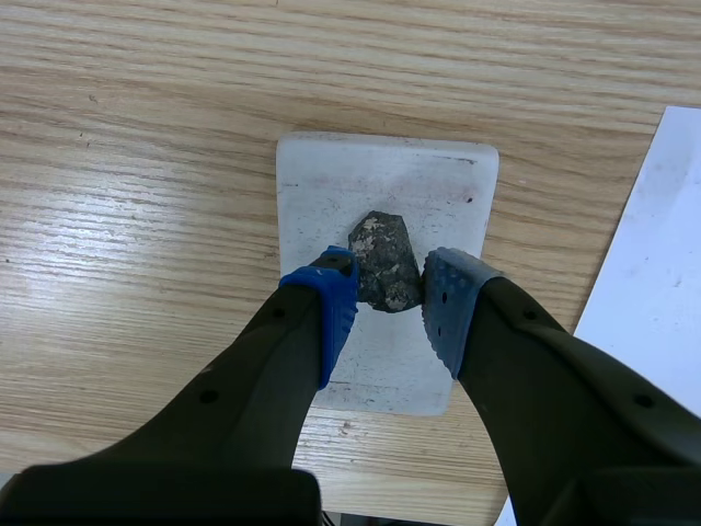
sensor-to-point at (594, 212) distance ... 13.2cm
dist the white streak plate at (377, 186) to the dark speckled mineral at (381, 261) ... 2.7cm
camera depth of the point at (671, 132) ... 11.9cm
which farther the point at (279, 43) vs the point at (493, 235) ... The point at (493, 235)
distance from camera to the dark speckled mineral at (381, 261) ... 13.8cm
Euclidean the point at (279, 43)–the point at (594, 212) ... 10.5cm
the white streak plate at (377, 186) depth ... 12.0cm
